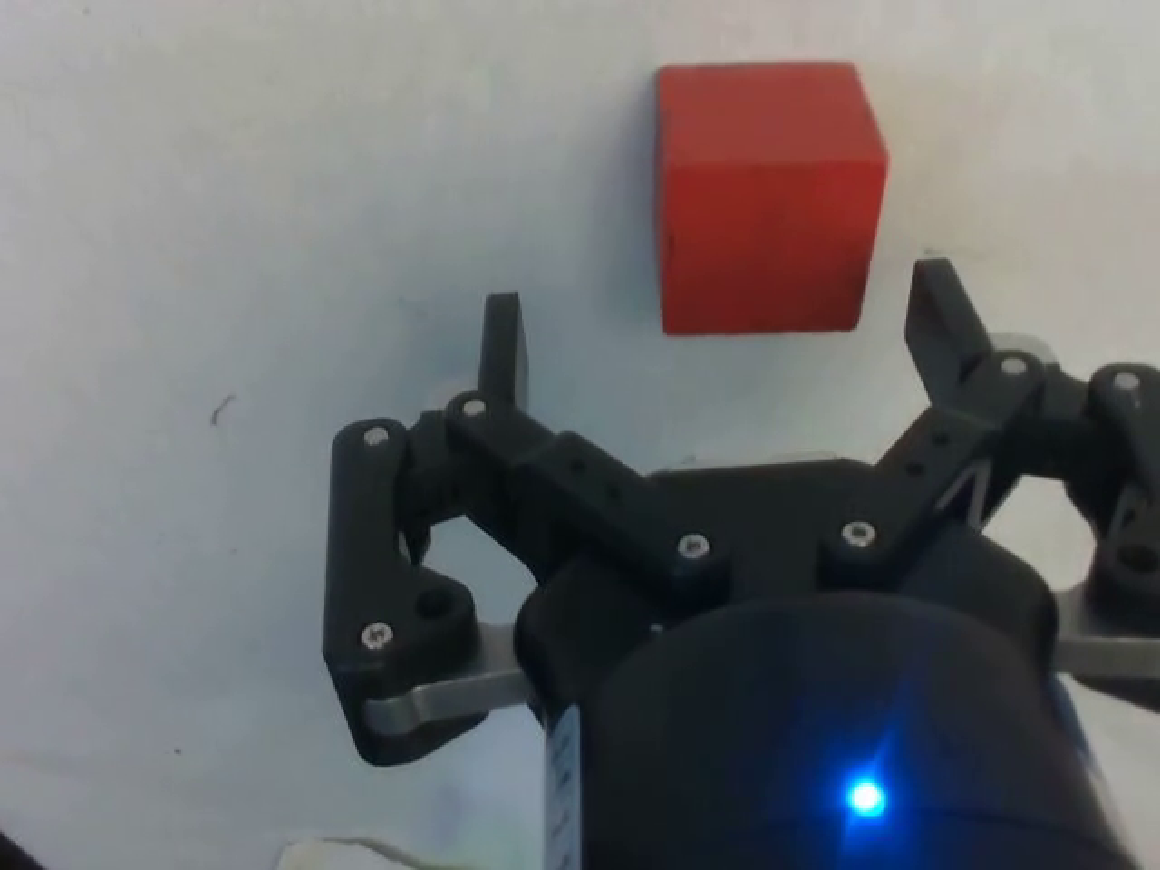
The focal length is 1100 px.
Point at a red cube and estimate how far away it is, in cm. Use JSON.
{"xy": [771, 182], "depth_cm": 24.8}
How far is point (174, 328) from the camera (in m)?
0.34
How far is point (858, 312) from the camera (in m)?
0.27
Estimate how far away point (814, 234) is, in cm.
25.7
